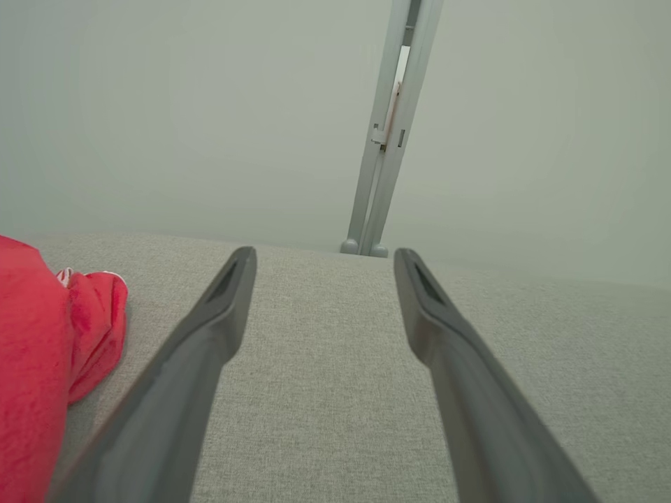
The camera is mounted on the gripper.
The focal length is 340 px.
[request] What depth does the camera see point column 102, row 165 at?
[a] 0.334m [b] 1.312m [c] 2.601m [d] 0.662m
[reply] [d] 0.662m
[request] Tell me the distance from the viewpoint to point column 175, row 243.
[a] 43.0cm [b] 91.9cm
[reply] [a] 43.0cm
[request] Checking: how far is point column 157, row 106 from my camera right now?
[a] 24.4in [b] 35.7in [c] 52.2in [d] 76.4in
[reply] [a] 24.4in
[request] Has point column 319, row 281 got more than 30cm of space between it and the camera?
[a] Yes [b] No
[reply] [a] Yes
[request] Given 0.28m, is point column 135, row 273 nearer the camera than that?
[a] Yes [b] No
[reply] [b] No
